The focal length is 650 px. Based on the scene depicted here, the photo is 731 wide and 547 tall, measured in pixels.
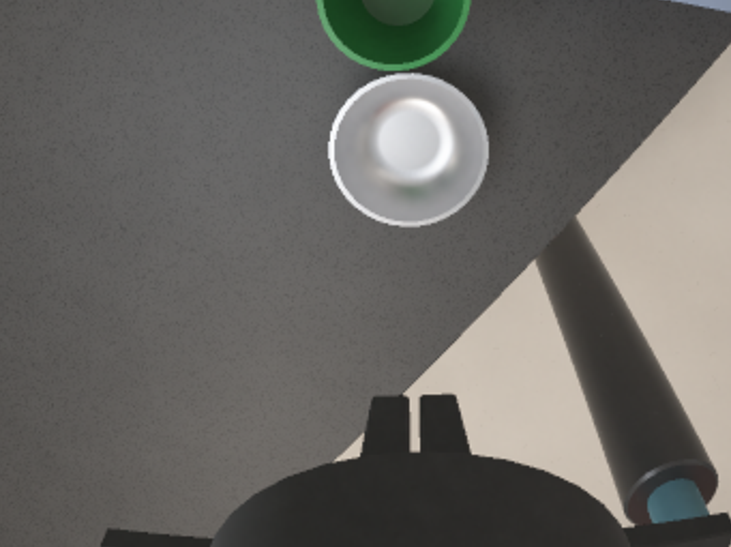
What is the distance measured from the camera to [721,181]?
110.3 cm

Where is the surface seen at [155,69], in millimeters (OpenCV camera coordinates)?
(-136, -127, 386)

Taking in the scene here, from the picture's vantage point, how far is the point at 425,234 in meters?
0.425

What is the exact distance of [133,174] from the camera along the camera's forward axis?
16.54 inches

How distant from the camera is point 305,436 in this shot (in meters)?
0.513

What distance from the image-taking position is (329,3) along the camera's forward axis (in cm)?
29.2

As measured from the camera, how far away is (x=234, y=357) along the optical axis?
48.2cm

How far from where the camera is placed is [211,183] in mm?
419

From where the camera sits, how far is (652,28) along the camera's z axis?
351mm

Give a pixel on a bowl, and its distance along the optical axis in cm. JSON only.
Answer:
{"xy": [408, 149], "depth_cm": 39.5}

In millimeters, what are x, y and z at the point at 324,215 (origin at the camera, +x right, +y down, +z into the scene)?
(-27, -38, 424)
